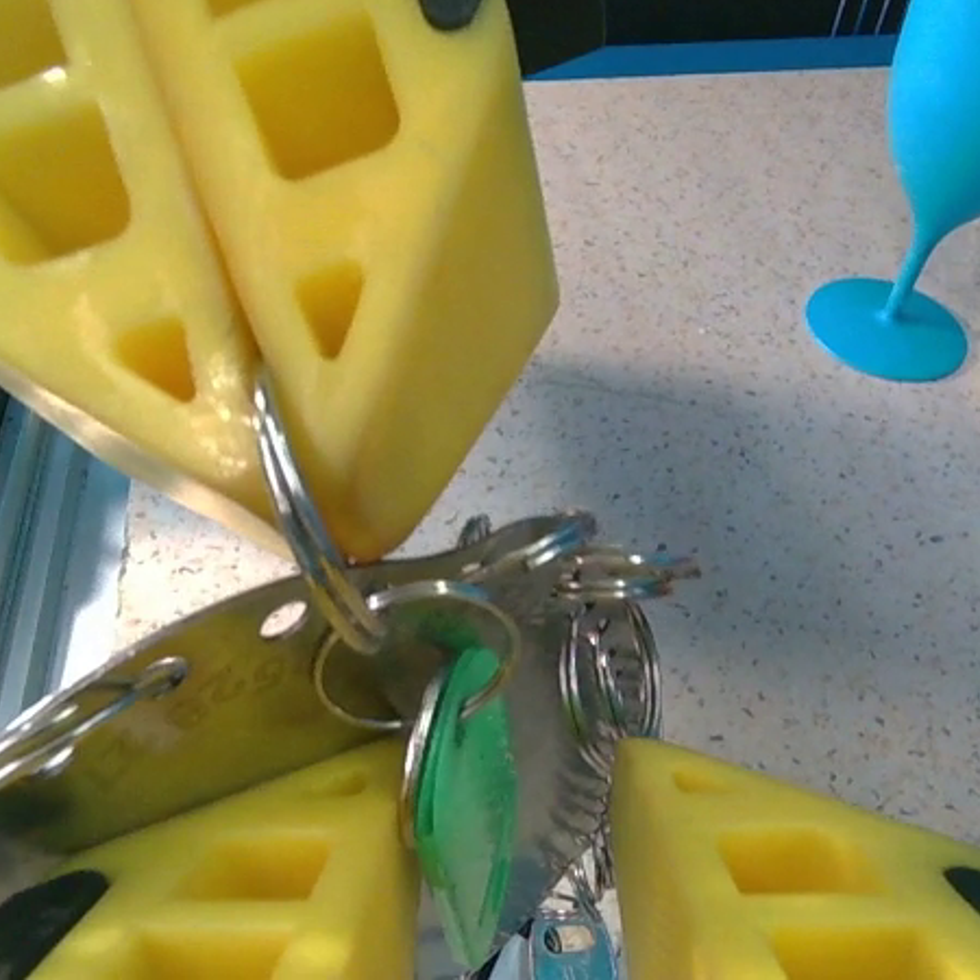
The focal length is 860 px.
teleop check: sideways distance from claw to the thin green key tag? Looks like 0.5 cm left.
